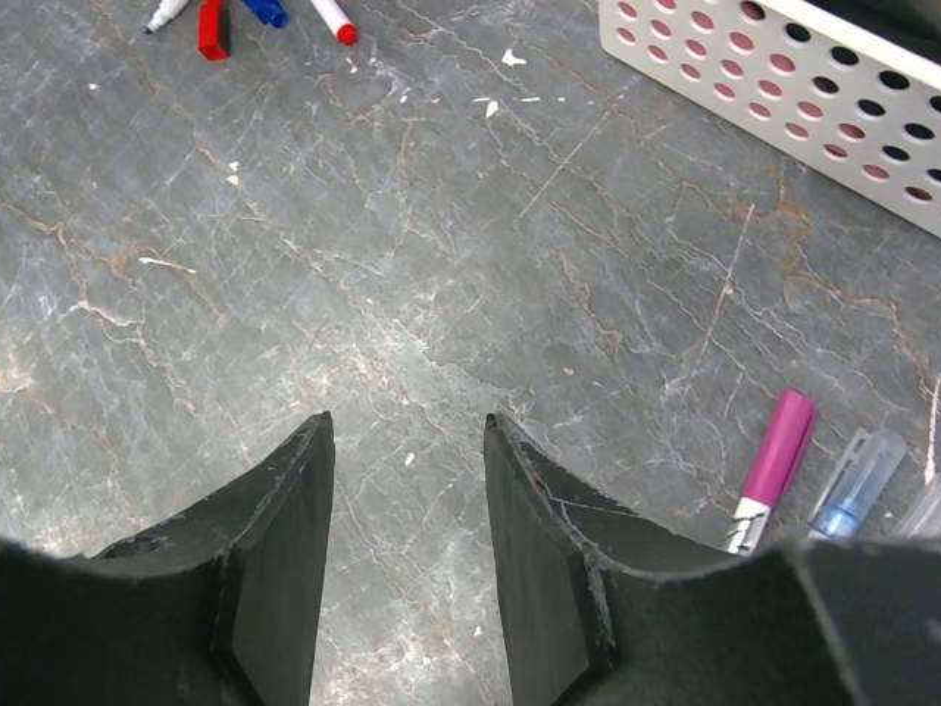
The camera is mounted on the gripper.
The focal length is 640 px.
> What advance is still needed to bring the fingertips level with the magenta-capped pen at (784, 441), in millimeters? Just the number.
37
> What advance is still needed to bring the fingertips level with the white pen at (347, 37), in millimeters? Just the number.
226
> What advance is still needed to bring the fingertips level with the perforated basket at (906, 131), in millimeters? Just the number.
92
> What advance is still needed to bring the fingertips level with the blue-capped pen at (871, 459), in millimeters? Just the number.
28
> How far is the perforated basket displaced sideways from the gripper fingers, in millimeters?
right by 151
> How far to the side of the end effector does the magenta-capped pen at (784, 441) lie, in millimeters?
right by 133
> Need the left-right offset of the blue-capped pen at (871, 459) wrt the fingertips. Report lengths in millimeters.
right by 159
